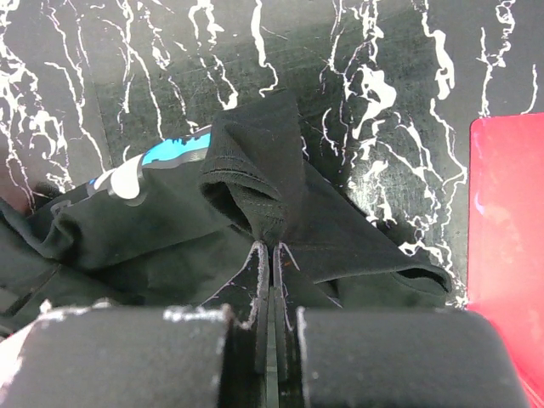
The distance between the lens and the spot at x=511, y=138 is 26.4 cm.
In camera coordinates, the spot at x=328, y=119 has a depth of 28.3 cm.
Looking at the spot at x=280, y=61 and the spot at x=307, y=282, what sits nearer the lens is the spot at x=307, y=282.
